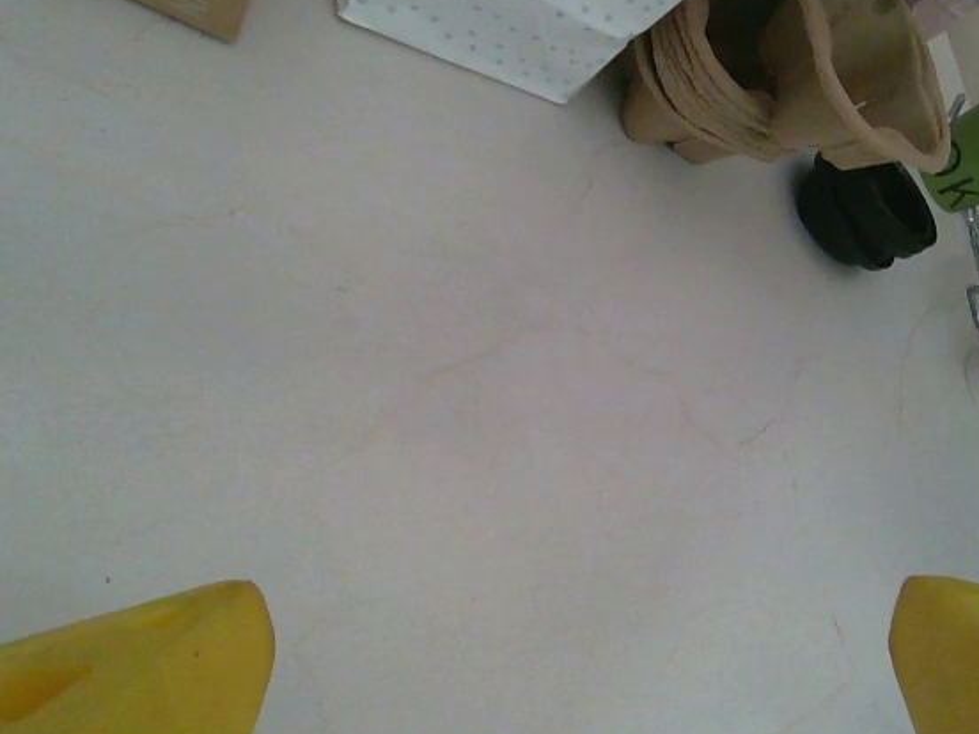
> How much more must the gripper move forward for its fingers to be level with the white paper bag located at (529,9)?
~24.4 centimeters
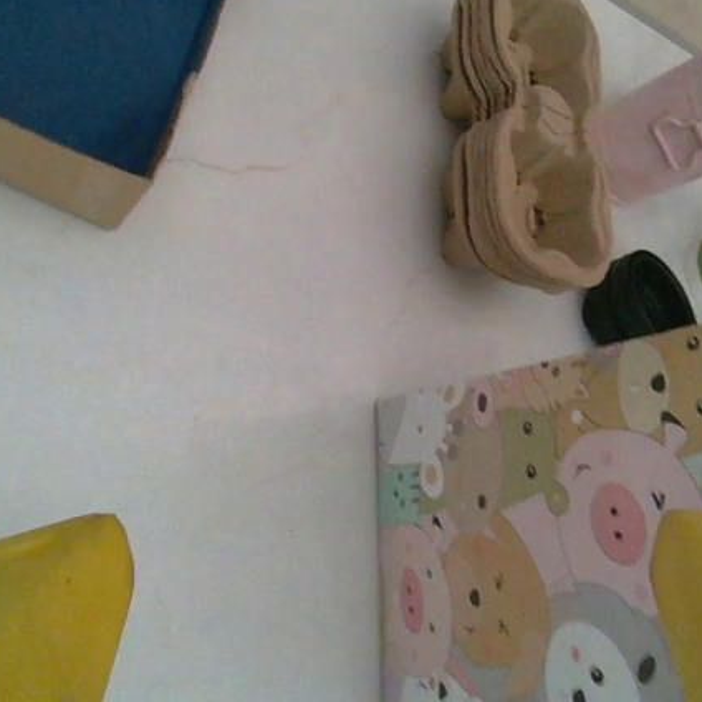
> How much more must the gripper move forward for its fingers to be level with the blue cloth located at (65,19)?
~26.0 centimeters
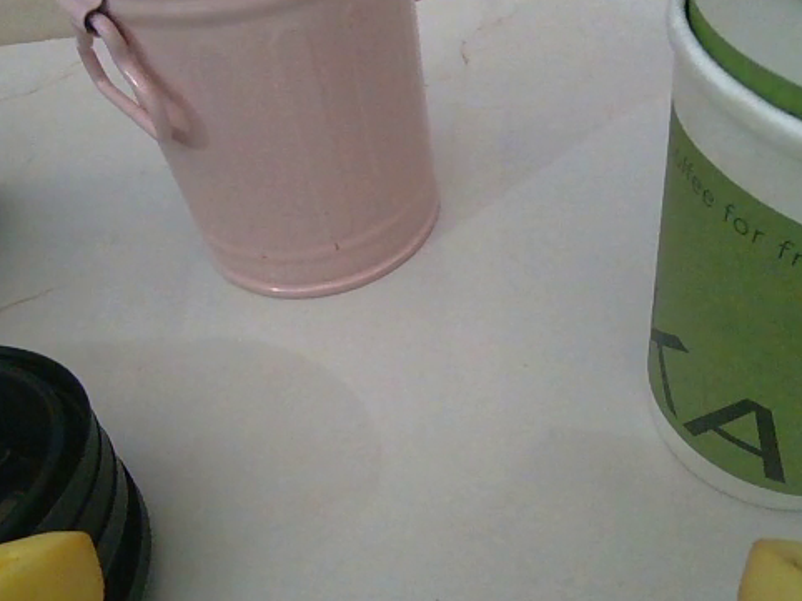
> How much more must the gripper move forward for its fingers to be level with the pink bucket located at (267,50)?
~10.5 centimeters
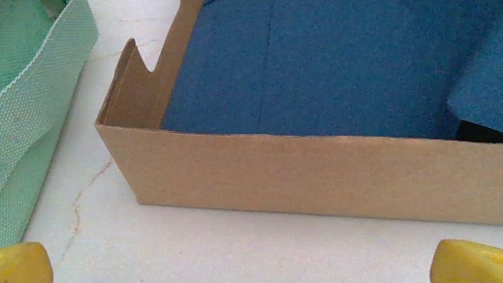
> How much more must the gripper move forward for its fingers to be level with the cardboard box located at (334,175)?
~4.9 centimeters
